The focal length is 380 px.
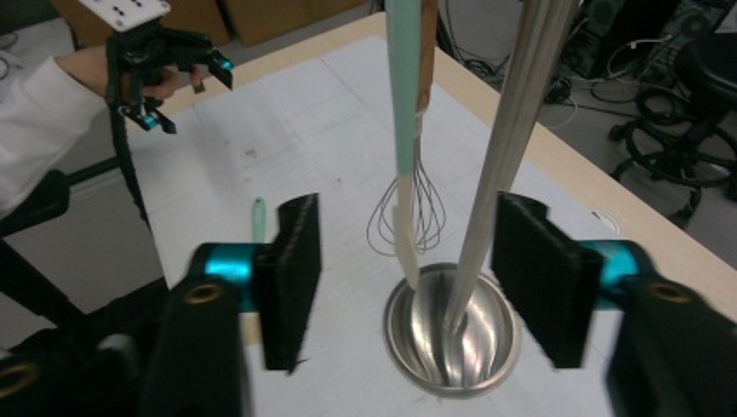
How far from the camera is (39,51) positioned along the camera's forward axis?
6.274 ft

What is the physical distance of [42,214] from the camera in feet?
1.73

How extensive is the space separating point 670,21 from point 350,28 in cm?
130.0

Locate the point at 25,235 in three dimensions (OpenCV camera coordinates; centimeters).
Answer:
(-122.0, 10.0, 133.1)

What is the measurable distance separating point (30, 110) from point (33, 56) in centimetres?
202.0

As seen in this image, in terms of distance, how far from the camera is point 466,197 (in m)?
0.51

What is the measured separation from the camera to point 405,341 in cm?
40.4

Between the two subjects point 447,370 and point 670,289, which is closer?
point 670,289

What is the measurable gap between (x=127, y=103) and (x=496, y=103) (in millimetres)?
530

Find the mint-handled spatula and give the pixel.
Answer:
(400, 131)

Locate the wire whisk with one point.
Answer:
(423, 207)

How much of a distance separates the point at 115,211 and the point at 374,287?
1.31 meters

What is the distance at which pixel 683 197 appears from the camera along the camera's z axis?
47.38 inches

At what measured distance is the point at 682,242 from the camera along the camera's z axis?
0.46 meters

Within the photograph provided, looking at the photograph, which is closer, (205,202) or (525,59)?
(525,59)

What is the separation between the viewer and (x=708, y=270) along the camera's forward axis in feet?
1.43

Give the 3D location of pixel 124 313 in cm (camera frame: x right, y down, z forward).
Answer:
(-37.9, 16.5, 58.1)

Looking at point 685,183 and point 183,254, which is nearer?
point 183,254

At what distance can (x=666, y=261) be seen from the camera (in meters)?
0.44
